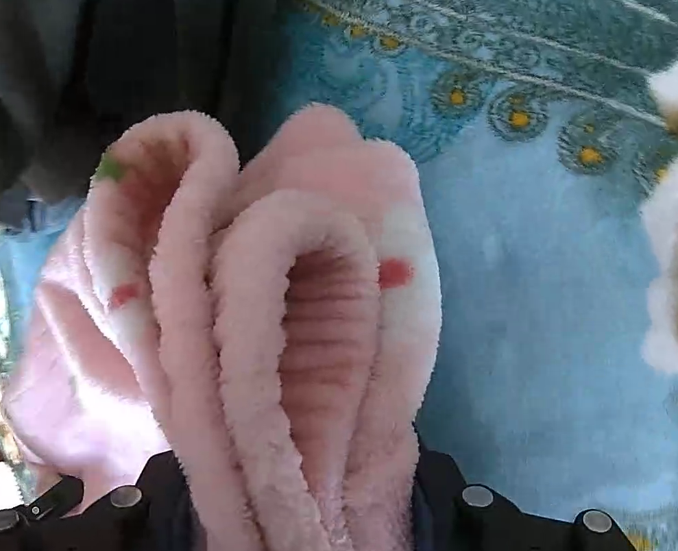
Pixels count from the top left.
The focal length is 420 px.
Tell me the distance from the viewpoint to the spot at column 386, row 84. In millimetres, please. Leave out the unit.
159

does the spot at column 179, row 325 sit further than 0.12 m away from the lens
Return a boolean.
False

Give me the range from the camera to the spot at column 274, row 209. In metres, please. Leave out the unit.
0.084

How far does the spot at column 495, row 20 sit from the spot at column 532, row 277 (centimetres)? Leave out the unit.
9.8

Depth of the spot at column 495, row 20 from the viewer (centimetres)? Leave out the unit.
13.3

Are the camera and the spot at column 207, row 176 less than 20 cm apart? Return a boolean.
True

